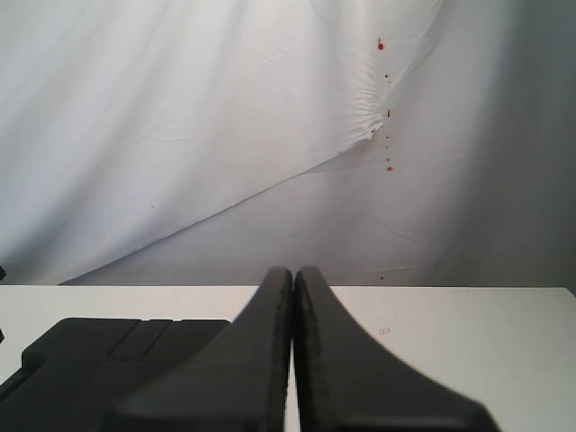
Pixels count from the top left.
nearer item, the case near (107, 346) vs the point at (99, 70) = case near (107, 346)
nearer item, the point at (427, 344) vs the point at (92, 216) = point at (427, 344)
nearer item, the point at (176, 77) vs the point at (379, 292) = point at (379, 292)
